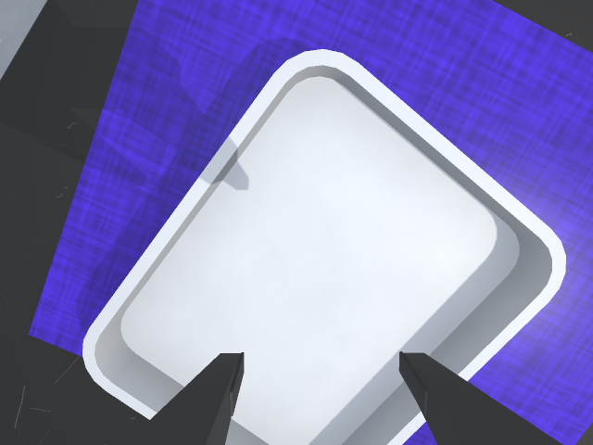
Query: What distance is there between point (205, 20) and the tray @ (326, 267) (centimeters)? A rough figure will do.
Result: 17
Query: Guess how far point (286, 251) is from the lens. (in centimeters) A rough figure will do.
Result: 25
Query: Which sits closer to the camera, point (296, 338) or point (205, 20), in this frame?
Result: point (205, 20)
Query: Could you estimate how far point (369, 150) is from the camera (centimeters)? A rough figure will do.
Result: 23
